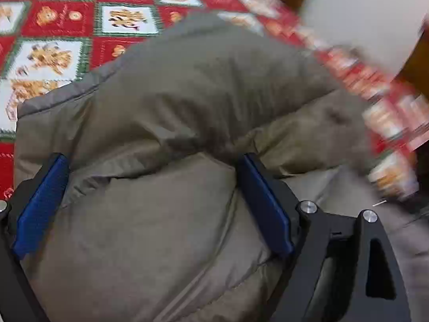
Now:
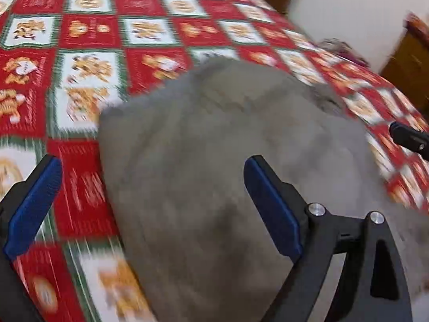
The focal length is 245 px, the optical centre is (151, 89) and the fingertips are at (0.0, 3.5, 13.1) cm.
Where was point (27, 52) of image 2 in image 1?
out of view
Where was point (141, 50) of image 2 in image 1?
[113, 39]
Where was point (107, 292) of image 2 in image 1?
out of view
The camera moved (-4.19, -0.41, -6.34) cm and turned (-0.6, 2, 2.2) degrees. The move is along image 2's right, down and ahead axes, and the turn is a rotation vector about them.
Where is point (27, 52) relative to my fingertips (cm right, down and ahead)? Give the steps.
Match in image 1: out of view, so can't triangulate
Depth by eye ≈ 29.3 cm
Right of the camera ≈ -16.5 cm
Down from the camera ≈ -5.0 cm
From the fingertips = (right, down, depth) - fingertips = (-16.5, -5.0, 29.3) - (0.0, 3.5, 13.1) = (-16.5, -8.5, 16.2) cm
Is that point where the fingertips would close? no
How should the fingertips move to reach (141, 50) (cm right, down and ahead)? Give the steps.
Match in image 1: (113, 39)
Lens distortion: small
Corrected for the turn = (113, 39) rotated by (0.6, -2, -2.2) degrees = (102, 38)
Disparity in x = 102 - 141 = -39 px
Pixels from centre = 102 - 151 = -49 px
Depth = (focal length × move right - pixels from centre × move ahead) / disparity = (245 × (-4.19) - (-49) × (-6.34)) / (-39) = (-1026.55 - 310.66) / (-39) = -1337.21 / (-39) = 34.3 cm
Right of the camera = (x - centre x) × depth / focal length = (141 - 151) × 34.3 / 245 = -1.4 cm
Down from the camera = (y - centre y) × depth / focal length = (50 - 89) × 34.3 / 245 = -5.5 cm
From the fingertips = (right, down, depth) - fingertips = (-1.4, -5.5, 34.3) - (0.0, 3.5, 13.1) = (-1.4, -9.0, 21.2) cm
Is that point where the fingertips would close? no
